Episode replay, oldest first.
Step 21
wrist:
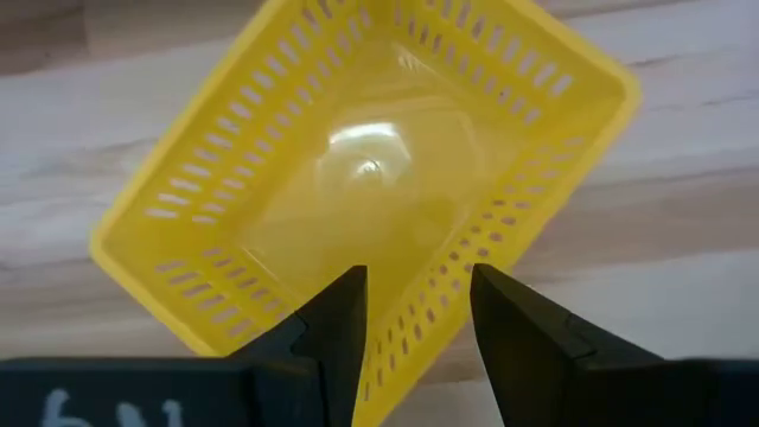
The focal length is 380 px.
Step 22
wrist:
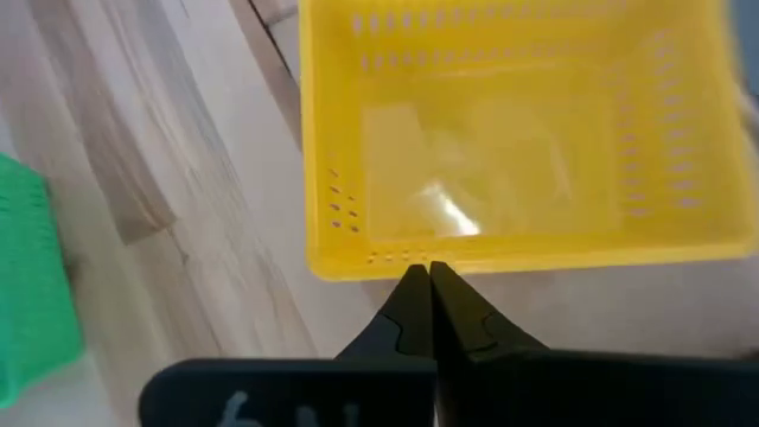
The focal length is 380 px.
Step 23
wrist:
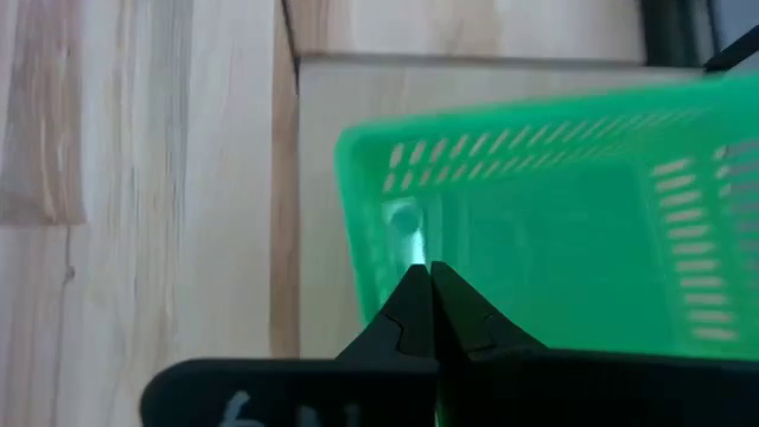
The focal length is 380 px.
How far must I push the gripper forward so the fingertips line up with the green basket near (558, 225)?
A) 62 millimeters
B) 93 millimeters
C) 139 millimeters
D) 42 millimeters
A)
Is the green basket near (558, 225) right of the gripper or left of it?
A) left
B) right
B)
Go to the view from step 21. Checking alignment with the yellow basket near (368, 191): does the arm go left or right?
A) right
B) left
B)
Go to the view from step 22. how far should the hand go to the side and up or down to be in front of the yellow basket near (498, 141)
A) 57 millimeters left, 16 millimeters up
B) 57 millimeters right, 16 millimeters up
B)
